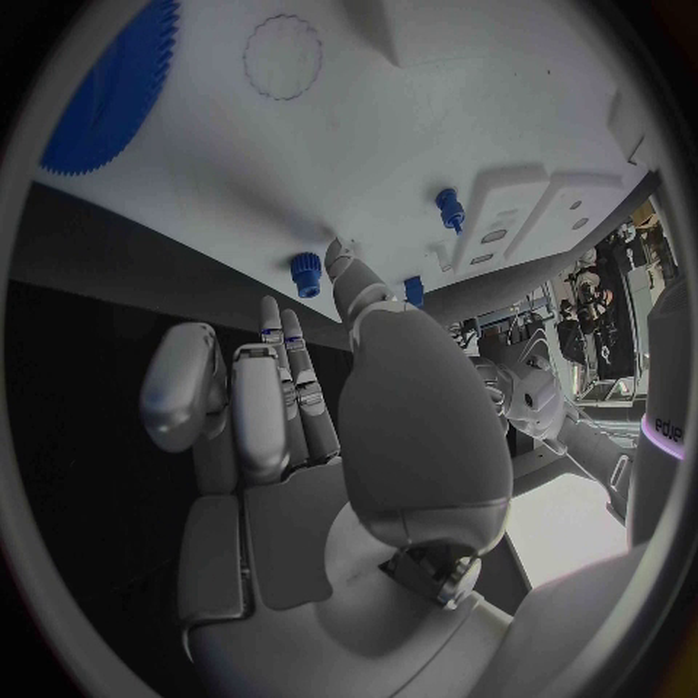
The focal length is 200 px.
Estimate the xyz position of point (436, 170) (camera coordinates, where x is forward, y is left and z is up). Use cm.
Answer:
(7.8, -4.7, 7.2)

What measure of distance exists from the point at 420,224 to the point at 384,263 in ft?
0.152

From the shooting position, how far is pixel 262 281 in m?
0.140

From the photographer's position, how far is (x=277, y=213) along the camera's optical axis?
87 mm

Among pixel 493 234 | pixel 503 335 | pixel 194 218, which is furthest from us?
pixel 503 335

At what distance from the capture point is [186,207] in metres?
0.062

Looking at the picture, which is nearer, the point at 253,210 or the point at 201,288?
the point at 253,210

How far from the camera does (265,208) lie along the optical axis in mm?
82

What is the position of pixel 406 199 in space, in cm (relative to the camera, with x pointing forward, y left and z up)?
(9.6, -3.5, 6.7)

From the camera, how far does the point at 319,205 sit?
9.0 cm

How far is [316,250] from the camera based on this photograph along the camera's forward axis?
0.409 feet

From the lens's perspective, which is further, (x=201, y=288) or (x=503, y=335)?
(x=503, y=335)

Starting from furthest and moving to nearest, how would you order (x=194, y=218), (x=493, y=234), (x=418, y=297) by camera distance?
(x=418, y=297)
(x=493, y=234)
(x=194, y=218)

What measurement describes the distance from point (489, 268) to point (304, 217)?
8.66 inches

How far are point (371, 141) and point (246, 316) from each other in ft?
0.642

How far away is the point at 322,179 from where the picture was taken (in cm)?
7.6

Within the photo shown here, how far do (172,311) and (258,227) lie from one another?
13.5cm

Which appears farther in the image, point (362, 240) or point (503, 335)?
point (503, 335)

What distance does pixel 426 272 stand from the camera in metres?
0.192

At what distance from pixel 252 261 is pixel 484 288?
0.368 metres

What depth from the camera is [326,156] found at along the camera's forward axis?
0.066 metres

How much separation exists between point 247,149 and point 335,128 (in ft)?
0.108

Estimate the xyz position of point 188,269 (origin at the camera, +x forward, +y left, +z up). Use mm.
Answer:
(110, 112, 45)
